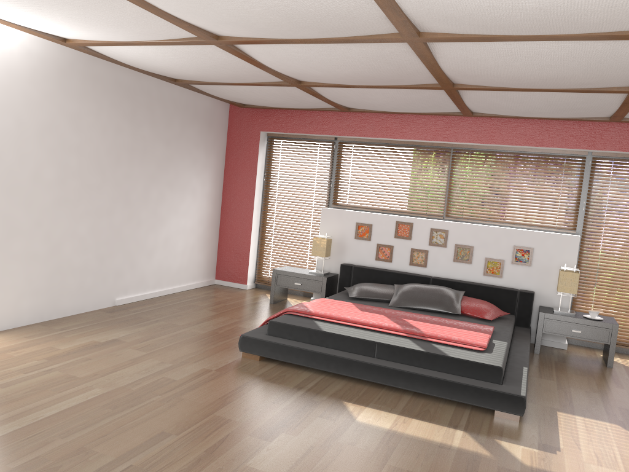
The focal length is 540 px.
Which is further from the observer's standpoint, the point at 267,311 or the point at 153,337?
the point at 267,311

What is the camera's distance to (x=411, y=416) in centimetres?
356

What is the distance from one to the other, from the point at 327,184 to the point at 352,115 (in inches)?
36.1

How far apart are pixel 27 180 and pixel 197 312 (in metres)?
2.10

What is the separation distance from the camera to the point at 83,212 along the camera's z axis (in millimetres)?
5166

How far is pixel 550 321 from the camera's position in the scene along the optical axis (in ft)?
17.7

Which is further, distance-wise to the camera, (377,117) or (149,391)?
(377,117)

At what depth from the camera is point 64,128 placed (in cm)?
485

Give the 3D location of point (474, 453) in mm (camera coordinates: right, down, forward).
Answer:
(915, 1245, 3115)

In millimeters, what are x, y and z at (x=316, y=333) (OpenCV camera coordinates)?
(12, 773, 4322)

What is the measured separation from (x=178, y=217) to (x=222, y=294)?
1.11 m

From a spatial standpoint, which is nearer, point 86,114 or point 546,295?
point 86,114

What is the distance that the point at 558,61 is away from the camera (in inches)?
132

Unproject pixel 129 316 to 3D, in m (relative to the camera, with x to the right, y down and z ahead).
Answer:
(-1.82, 0.79, 5.36)

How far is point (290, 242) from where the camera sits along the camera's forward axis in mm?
7204

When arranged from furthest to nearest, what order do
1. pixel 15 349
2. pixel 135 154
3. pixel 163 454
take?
pixel 135 154, pixel 15 349, pixel 163 454

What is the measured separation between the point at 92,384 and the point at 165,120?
3.41 metres

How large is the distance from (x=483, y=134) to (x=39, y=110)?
4452 mm

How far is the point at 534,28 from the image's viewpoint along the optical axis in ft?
9.25

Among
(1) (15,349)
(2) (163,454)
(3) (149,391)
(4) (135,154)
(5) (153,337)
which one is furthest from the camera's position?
(4) (135,154)

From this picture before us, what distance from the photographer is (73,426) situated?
2970 mm

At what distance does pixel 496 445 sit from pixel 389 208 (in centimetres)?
385

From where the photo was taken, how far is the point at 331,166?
699cm
